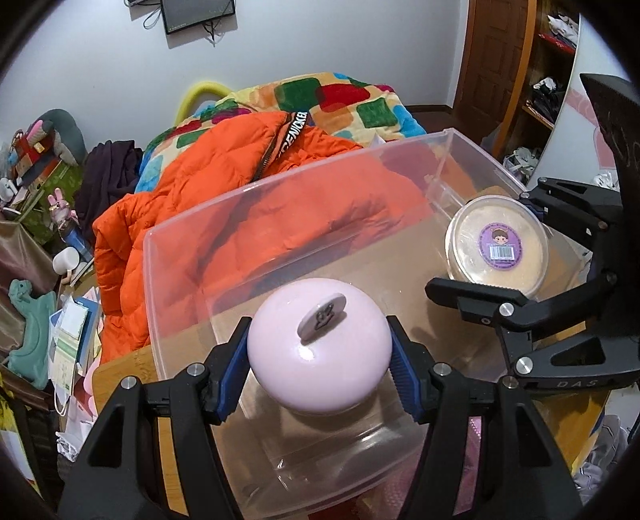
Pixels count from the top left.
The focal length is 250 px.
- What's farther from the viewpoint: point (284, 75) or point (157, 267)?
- Point (284, 75).
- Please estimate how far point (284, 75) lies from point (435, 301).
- ~172.7 cm.
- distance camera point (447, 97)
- ~188.7 cm.
